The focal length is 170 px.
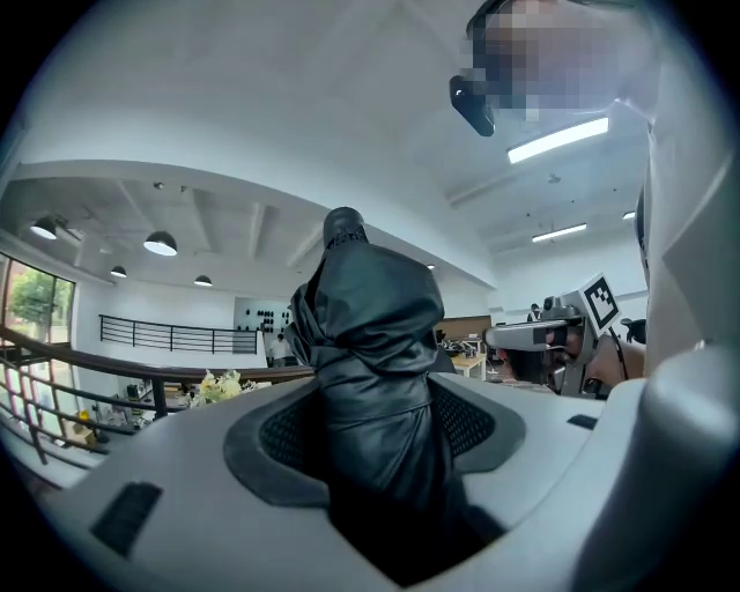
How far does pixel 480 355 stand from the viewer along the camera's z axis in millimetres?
2649

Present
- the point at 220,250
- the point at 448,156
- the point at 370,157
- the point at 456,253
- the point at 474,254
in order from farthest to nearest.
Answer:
the point at 220,250 > the point at 474,254 > the point at 456,253 > the point at 448,156 > the point at 370,157

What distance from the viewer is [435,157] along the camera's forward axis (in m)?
2.34

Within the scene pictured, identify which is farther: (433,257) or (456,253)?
(456,253)

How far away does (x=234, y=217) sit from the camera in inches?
143.39

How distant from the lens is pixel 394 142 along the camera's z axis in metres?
2.13

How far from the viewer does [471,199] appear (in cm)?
302.9

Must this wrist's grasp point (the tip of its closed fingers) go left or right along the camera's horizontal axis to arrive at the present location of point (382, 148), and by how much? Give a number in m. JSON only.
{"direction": "right", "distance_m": 0.133}

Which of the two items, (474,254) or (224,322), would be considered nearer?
(474,254)

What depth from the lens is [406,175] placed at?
2279 millimetres

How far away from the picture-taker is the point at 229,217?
3.59 m

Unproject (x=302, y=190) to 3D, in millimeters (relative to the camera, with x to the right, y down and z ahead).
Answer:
(-554, -823, 1227)

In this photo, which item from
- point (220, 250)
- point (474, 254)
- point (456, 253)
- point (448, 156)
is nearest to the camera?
point (448, 156)

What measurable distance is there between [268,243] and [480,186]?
5.99m

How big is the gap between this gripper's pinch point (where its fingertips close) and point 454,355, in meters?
3.04

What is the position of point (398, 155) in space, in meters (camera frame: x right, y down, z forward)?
(0.399, -2.088, 2.237)

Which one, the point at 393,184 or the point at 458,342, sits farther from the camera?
the point at 458,342

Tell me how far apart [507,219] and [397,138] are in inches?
136.59

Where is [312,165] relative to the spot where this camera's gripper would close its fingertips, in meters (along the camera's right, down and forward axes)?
(-0.533, -1.188, 1.205)

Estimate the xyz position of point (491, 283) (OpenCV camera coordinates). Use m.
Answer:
(3.558, -0.279, 4.606)

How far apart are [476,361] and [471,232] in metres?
3.05

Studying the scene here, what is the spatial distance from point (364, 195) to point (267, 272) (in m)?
6.30

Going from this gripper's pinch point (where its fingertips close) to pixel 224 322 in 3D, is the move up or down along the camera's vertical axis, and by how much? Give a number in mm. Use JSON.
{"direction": "down", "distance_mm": 1021}

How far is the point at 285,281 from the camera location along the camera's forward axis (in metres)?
6.92

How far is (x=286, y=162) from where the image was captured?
1.16 metres

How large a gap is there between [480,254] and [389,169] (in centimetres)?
342.9

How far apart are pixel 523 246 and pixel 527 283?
4.020 feet
